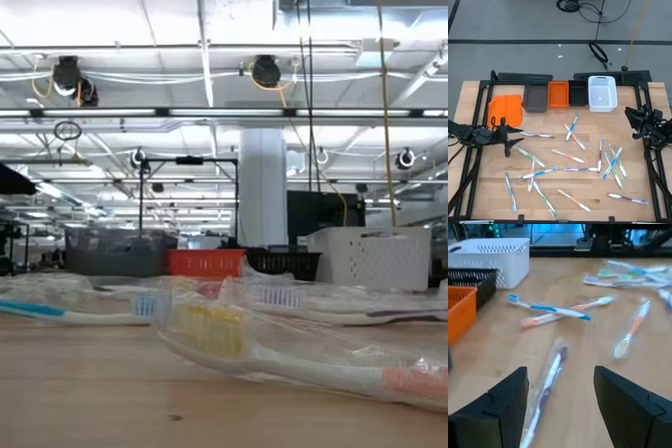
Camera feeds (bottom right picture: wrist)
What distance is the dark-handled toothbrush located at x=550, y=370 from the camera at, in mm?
257 millimetres
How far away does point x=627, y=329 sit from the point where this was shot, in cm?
33.0 centimetres
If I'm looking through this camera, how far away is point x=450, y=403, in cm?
21.5 centimetres
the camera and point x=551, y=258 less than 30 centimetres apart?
No
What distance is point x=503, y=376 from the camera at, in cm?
24.9 centimetres
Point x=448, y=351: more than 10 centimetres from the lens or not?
Yes
